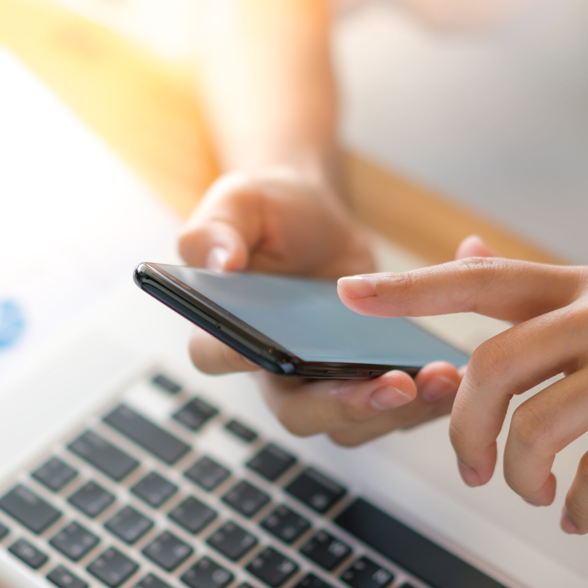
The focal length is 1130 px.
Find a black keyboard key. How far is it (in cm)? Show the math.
Pixel: (147, 434)
Edge pixels: (111, 412), (182, 456)
Apparent size = sqrt((182 - 111)^2 + (456 - 412)^2) = 84 px
True size ≈ 3.2 cm
Depth = focal length * true size / apparent size = 1130 * 3.2 / 84 = 43.0 cm
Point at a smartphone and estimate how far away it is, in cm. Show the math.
Pixel: (293, 324)
Edge pixels: (134, 279), (465, 363)
Apparent size = sqrt((465 - 134)^2 + (363 - 279)^2) = 341 px
True size ≈ 11.3 cm
Depth = focal length * true size / apparent size = 1130 * 11.3 / 341 = 37.4 cm
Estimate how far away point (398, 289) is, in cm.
35.6
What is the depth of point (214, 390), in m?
0.451
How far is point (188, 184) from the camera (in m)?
0.582
